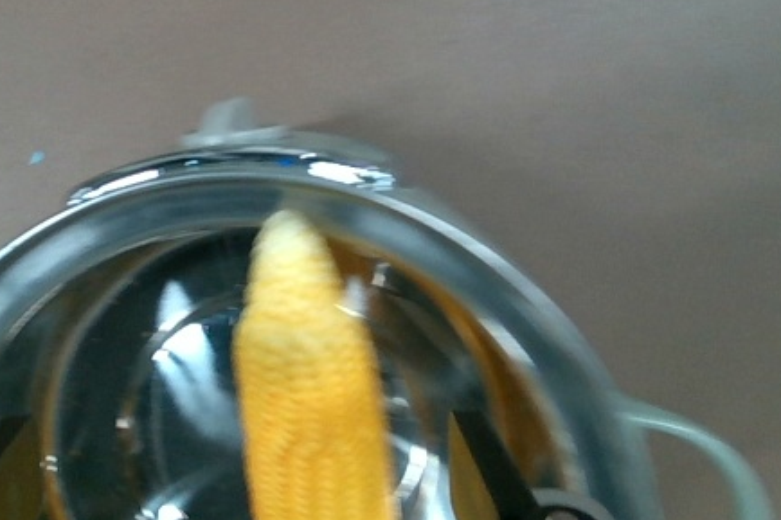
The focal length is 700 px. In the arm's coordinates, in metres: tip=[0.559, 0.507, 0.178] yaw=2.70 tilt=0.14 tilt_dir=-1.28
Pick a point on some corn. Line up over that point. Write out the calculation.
Corn: pixel (319, 474)
Where the gripper would land: (260, 394)
Gap right in the image ≈ 0.016 m
Gap up in the image ≈ -0.021 m
Image right, in the arm's axes = (cos(yaw), sin(yaw)) = (cos(2.70), sin(2.70)) = (-0.904, 0.427)
Image up, in the arm's axes = (-sin(yaw), cos(yaw)) = (-0.427, -0.904)
Move = gap right × image right + gap up × image up = 0.016 × (-0.904, 0.427) + (-0.021) × (-0.427, -0.904) = (-0.005, 0.026) m
Goal = tip + move = (0.559, 0.507) + (-0.005, 0.026) = (0.554, 0.533) m
Length of the move = √((-0.005)² + 0.026²) = 0.026 m
Already lined up (within 0.02 m)? 0.026 ≥ 0.02, so no
